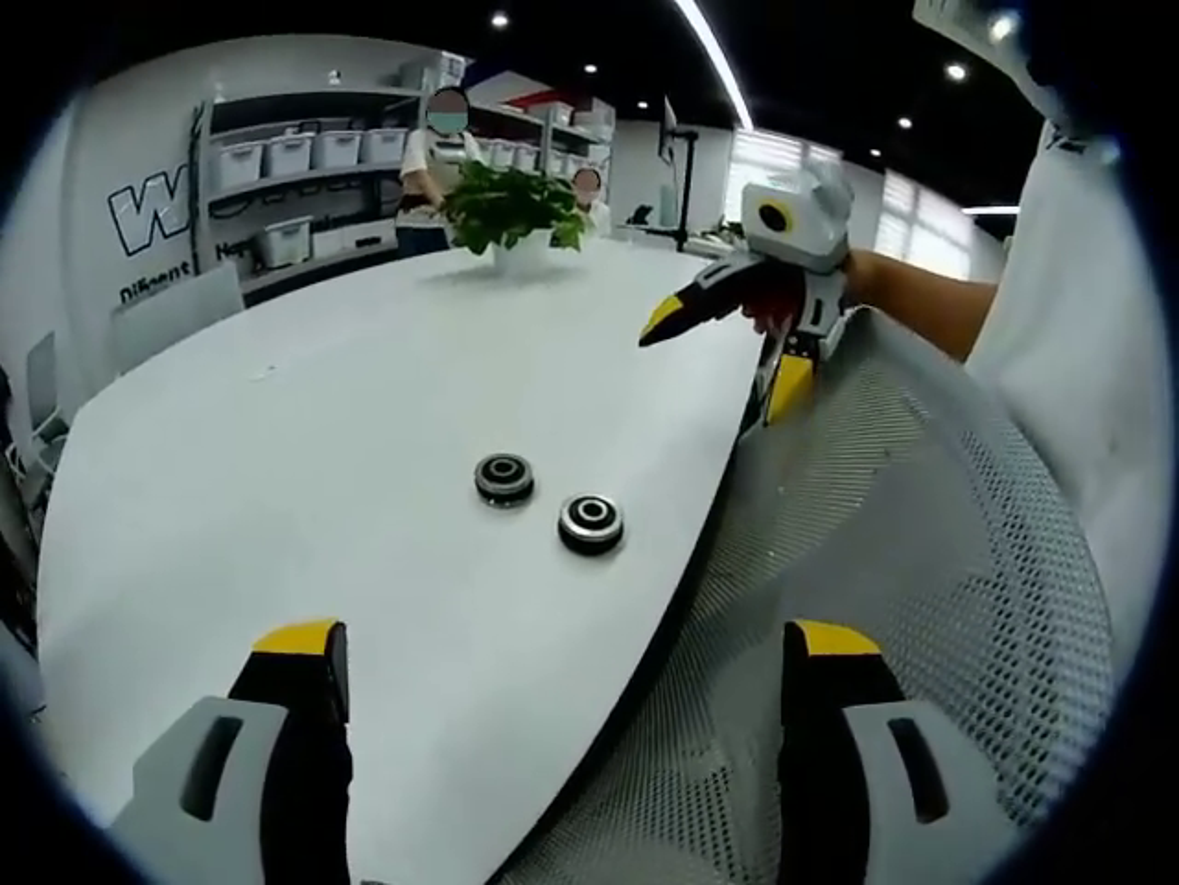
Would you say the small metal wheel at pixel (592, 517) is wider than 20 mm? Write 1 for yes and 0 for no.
1
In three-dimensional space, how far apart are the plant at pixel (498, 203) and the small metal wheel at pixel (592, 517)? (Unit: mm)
807 mm.
